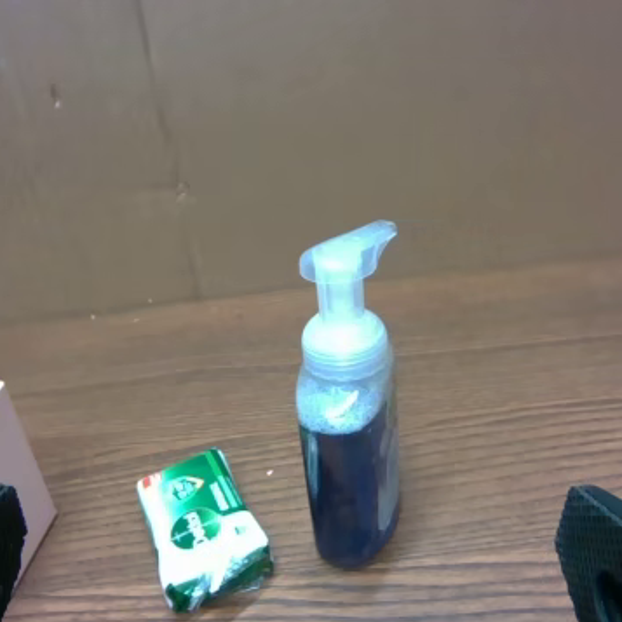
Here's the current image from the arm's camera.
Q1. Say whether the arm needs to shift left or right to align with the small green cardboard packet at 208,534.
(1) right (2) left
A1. 2

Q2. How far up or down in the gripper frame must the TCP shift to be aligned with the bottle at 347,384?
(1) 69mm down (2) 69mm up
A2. 1

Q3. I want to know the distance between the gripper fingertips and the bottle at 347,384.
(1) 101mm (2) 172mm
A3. 2

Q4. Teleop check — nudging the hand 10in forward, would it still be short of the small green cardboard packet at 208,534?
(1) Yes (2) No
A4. 2

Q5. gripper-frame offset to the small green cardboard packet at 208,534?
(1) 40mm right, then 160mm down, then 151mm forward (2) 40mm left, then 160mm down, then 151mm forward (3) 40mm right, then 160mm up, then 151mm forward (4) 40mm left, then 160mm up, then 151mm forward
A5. 2

